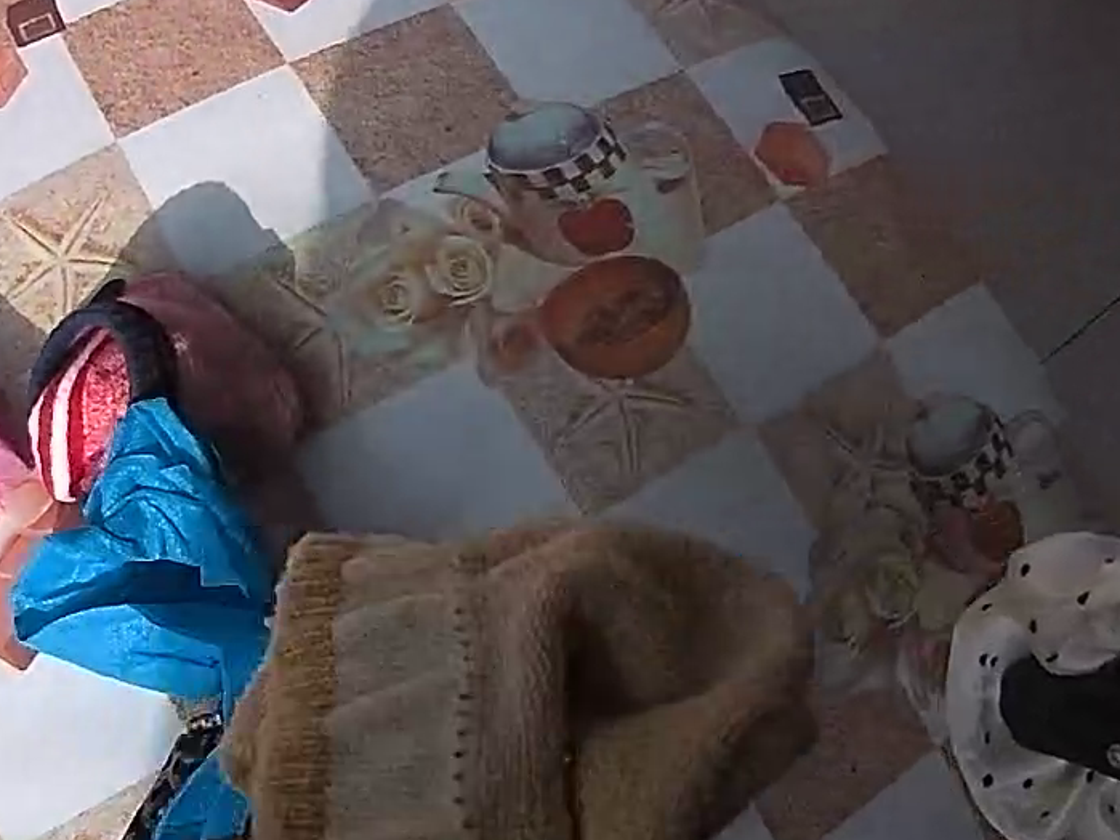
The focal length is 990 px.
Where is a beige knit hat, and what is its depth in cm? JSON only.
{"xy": [510, 789], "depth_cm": 8.3}
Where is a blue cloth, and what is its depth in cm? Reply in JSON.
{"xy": [141, 581], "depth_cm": 23.5}
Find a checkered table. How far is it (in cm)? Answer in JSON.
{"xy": [177, 34], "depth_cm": 31.8}
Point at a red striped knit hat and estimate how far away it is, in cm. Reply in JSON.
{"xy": [141, 385], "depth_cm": 24.1}
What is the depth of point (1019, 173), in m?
1.052
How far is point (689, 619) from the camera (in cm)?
9.7
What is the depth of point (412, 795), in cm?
8.3
